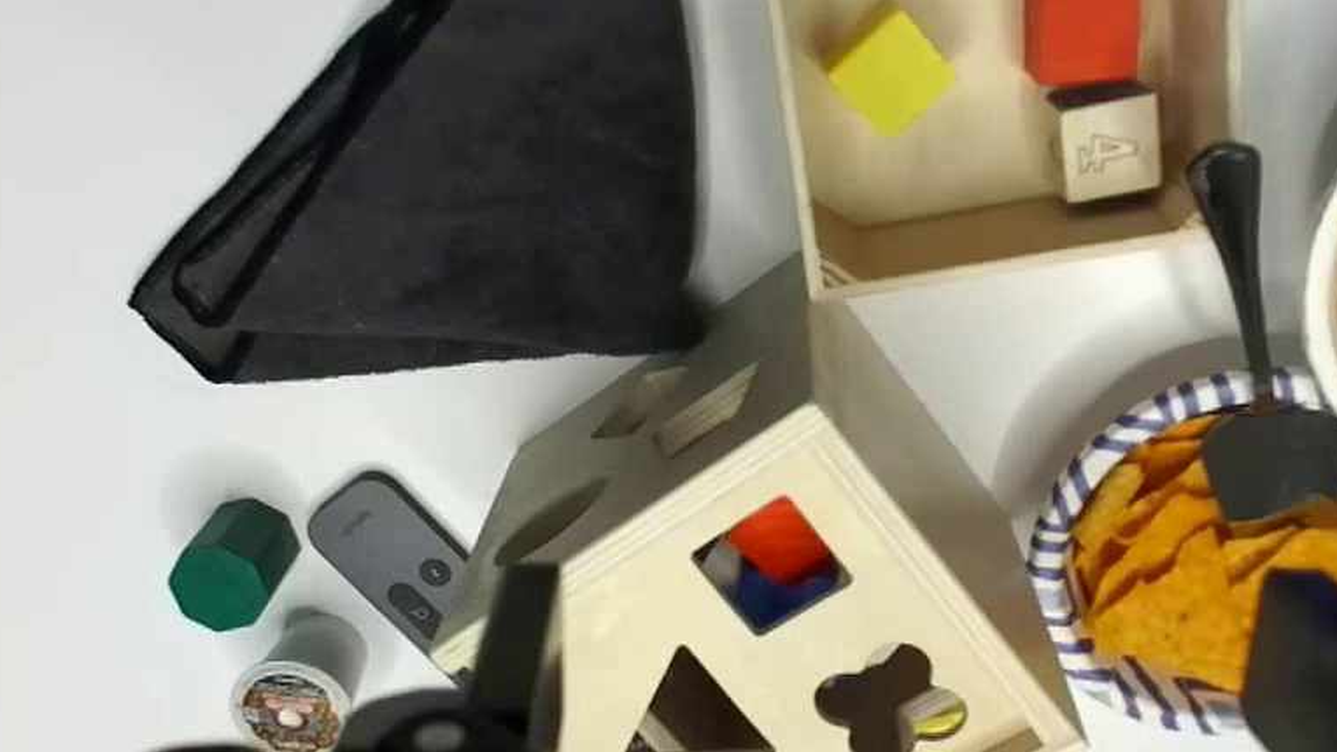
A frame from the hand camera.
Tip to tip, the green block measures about 5.3 centimeters.
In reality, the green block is 3.6 centimeters wide.
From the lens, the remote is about 52.3 centimeters away.
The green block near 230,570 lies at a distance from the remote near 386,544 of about 6.1 centimeters.
